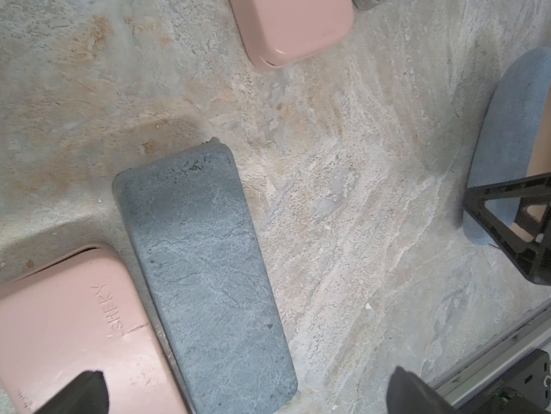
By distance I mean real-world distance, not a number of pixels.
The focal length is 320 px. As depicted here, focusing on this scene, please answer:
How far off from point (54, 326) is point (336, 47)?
238mm

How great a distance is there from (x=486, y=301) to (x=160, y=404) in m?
0.337

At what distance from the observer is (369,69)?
25.1cm

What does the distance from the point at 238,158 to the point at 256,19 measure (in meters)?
0.077

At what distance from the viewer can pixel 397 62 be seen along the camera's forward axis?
26.4 centimetres

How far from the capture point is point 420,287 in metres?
0.303

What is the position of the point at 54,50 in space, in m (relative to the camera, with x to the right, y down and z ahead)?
(-0.114, -0.076, 0.153)

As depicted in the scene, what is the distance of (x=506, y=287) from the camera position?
0.370m

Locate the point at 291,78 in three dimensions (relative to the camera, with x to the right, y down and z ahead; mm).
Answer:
(9, -83, 220)

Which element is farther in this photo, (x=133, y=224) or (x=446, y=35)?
(x=446, y=35)

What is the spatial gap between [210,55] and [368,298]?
0.699ft

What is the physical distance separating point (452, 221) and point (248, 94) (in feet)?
0.745

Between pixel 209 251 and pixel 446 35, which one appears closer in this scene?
pixel 209 251

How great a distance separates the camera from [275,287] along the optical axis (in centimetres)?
23.0

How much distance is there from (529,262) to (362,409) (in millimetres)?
169

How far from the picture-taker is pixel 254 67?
0.676 ft

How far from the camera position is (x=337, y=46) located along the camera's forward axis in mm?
234

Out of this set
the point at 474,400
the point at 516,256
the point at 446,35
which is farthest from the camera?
the point at 474,400

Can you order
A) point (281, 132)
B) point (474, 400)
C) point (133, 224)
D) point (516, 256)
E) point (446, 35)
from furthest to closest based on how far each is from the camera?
point (474, 400)
point (446, 35)
point (516, 256)
point (281, 132)
point (133, 224)

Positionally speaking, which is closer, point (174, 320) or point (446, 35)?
point (174, 320)

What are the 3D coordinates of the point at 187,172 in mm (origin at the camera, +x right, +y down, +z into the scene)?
(-46, -16, 161)

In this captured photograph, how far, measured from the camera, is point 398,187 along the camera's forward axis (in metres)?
0.277

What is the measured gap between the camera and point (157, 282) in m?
0.158
